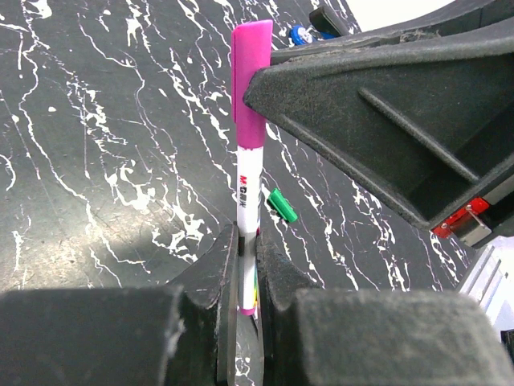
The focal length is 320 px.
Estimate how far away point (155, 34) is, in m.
0.335
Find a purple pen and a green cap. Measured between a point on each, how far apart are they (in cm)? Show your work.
Purple pen: at (247, 189), depth ≈ 12.5 cm
Green cap: at (282, 206), depth ≈ 34.7 cm
Offset in the image plane ≈ 3.8 cm
Depth offset = 34.7 - 12.5 = 22.2 cm
Total distance = √(offset in the image plane² + depth offset²) = √(3.8² + 22.2²) = 22.5 cm
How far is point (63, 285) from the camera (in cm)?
22.4
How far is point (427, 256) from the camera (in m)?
0.490
